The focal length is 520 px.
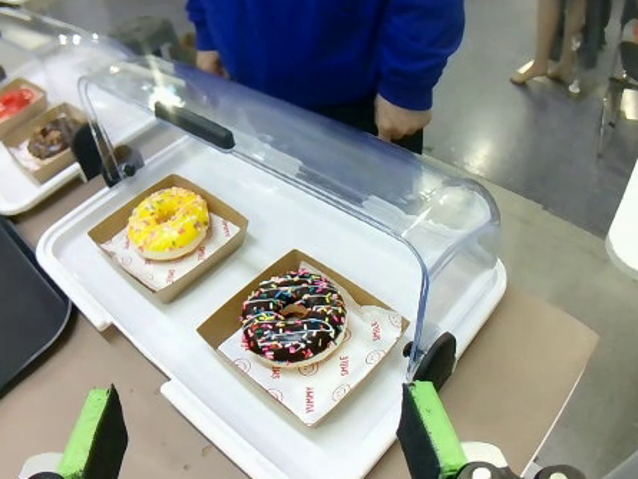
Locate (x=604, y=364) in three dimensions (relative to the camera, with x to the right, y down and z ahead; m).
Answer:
(0.795, 0.348, 1.263)

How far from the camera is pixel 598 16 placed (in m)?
2.242

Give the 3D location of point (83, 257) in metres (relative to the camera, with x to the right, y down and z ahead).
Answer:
(-0.271, 0.021, 0.556)

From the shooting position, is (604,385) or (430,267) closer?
(430,267)

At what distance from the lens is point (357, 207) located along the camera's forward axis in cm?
33.6

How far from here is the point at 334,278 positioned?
48.3cm

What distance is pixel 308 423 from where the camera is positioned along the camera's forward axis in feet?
1.292

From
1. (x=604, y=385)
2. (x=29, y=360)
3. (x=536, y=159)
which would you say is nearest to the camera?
(x=29, y=360)

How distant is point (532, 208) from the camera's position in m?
1.708

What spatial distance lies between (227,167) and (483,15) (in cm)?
309.6

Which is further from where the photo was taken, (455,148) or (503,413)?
(455,148)

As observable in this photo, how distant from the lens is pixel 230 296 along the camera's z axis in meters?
0.513

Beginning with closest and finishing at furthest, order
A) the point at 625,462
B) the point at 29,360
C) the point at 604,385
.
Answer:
the point at 29,360 < the point at 625,462 < the point at 604,385

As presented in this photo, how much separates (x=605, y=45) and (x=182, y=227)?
120.97 inches

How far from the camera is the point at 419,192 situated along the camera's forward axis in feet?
1.167

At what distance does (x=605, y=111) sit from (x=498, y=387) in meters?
2.391

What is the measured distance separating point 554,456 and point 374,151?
108.5 centimetres

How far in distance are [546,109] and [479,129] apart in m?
0.428

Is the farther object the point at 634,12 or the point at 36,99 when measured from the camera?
the point at 634,12

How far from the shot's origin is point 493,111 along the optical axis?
2.336 meters

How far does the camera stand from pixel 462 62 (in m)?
2.693

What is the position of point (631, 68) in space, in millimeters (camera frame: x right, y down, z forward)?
(1267, -681, 1745)

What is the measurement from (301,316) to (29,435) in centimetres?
28.6
